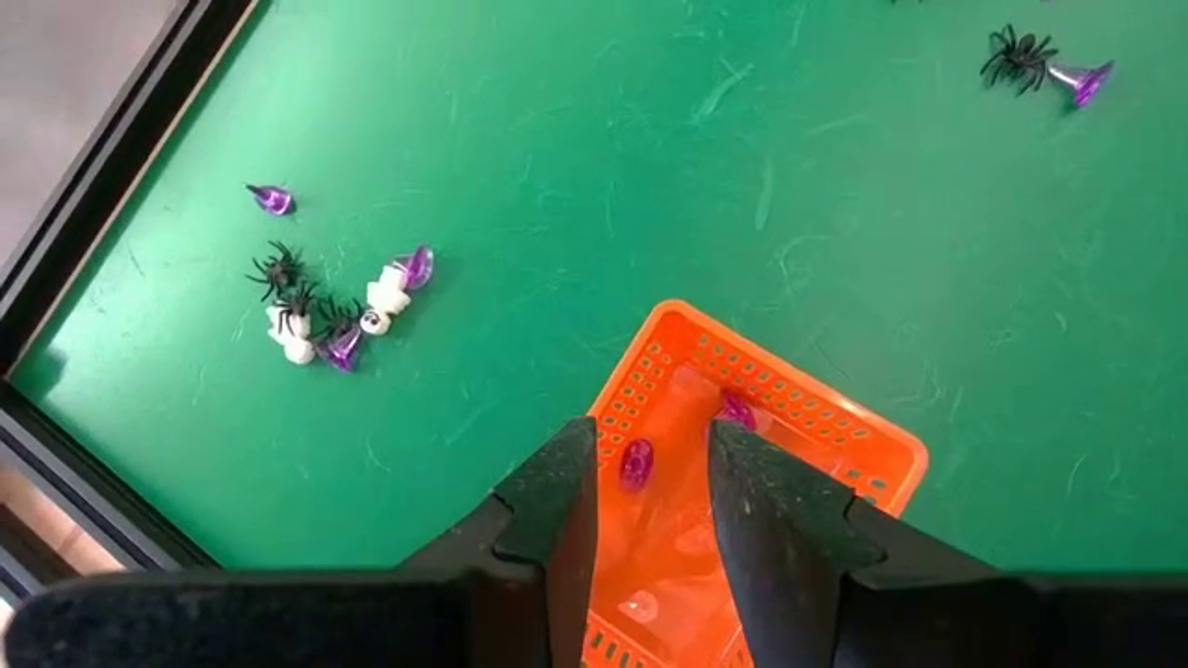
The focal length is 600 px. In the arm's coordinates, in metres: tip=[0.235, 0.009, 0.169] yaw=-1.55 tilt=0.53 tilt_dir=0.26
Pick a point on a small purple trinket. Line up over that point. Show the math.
Small purple trinket: at (637, 462)
Where the gripper would land: (674, 441)
Error right in the image ≈ -0.017 m
Error up in the image ≈ -0.010 m
Image right, in the arm's axes = (cos(yaw), sin(yaw)) = (cos(-1.55), sin(-1.55)) = (0.021, -1.000)
Image up, in the arm's axes = (-sin(yaw), cos(yaw)) = (1.000, 0.021)
Move = error right × image right + error up × image up = -0.017 × (0.021, -1.000) + (-0.010) × (1.000, 0.021) = (-0.010, 0.017) m
New position = tip + move = (0.235, 0.009) + (-0.010, 0.017) = (0.225, 0.026) m
Length of the move = √((-0.010)² + 0.017²) = 0.01972 m
Lined up before the move (within 0.02 m)? 0.01972 < 0.02, so yes
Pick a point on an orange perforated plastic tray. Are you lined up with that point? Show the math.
Orange perforated plastic tray: at (661, 622)
Where the gripper would land: (674, 441)
Error right in the image ≈ -0.008 m
Error up in the image ≈ -0.081 m
Image right, in the arm's axes = (cos(yaw), sin(yaw)) = (cos(-1.55), sin(-1.55)) = (0.021, -1.000)
Image up, in the arm's axes = (-sin(yaw), cos(yaw)) = (1.000, 0.021)
Move = error right × image right + error up × image up = -0.008 × (0.021, -1.000) + (-0.081) × (1.000, 0.021) = (-0.081, 0.006) m
New position = tip + move = (0.235, 0.009) + (-0.081, 0.006) = (0.154, 0.015) m
Length of the move = √((-0.081)² + 0.006²) = 0.081 m
Lined up (within 0.02 m)? 0.081 ≥ 0.02, so no
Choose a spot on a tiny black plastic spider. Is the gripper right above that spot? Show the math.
Tiny black plastic spider: at (1021, 56)
Where the gripper would land: (674, 441)
Error right in the image ≈ 0.165 m
Error up in the image ≈ 0.177 m
Image right, in the arm's axes = (cos(yaw), sin(yaw)) = (cos(-1.55), sin(-1.55)) = (0.021, -1.000)
Image up, in the arm's axes = (-sin(yaw), cos(yaw)) = (1.000, 0.021)
Move = error right × image right + error up × image up = 0.165 × (0.021, -1.000) + 0.177 × (1.000, 0.021) = (0.180, -0.161) m
New position = tip + move = (0.235, 0.009) + (0.180, -0.161) = (0.415, -0.152) m
Length of the move = √(0.180² + (-0.161)²) = 0.241 m
Lined up (within 0.02 m)? 0.241 ≥ 0.02, so no
